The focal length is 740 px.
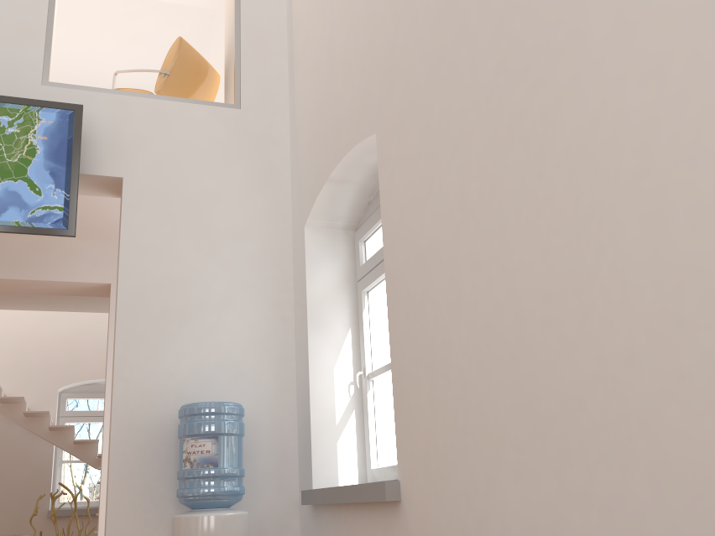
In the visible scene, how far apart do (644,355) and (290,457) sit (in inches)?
125

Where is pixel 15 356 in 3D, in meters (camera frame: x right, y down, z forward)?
(-4.70, 1.21, 10.17)

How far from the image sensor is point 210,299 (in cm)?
474

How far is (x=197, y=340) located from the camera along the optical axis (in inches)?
182

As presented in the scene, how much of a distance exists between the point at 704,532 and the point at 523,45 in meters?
1.50

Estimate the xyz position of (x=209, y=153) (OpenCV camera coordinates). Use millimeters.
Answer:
(-1007, -776, 5041)

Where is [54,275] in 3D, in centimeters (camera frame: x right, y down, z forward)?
(-280, 7, 684)

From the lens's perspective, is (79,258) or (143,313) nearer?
(143,313)

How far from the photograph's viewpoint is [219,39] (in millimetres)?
5365

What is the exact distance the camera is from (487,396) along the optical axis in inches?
96.8

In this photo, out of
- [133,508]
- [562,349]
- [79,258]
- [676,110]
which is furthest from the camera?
[79,258]

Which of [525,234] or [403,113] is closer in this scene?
[525,234]

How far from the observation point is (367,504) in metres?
3.45

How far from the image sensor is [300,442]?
4586mm

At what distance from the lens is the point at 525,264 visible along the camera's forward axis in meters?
2.28

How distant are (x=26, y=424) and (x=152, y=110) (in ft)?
19.7

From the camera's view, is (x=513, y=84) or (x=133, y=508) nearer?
(x=513, y=84)

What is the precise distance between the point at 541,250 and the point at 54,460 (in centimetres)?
972

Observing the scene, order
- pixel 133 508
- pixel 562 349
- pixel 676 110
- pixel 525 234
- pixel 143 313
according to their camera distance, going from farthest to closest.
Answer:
pixel 143 313 → pixel 133 508 → pixel 525 234 → pixel 562 349 → pixel 676 110

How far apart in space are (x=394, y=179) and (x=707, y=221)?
6.06ft

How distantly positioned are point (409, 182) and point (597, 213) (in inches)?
50.8

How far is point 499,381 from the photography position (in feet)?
7.85

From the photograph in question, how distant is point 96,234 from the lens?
685 centimetres
